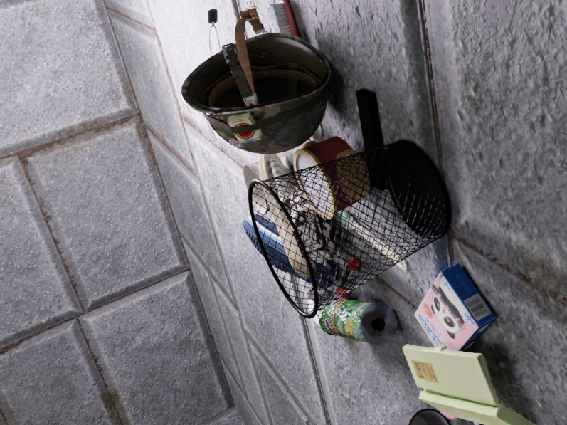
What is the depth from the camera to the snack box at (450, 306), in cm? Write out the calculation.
Edge pixels: (438, 273), (481, 335)
True span across the view ≈ 10.3 cm
Span in pixels = √((481 - 438)² + (335 - 273)²) = 75 px
Focal length ≈ 650 px
Distance = focal length · true span / span in pixels = 650 · 10.3 / 75 = 89.3 cm
